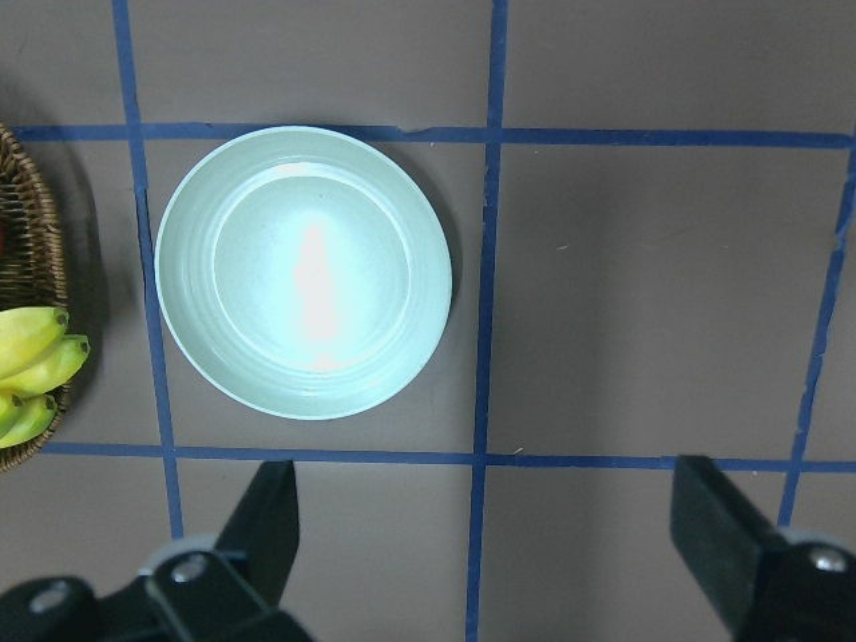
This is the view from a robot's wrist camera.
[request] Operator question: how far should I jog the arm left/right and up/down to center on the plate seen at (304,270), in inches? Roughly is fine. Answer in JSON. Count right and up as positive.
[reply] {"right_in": -4, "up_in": 1}
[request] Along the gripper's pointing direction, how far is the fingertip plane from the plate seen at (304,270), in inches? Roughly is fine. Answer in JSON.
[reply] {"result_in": 11}
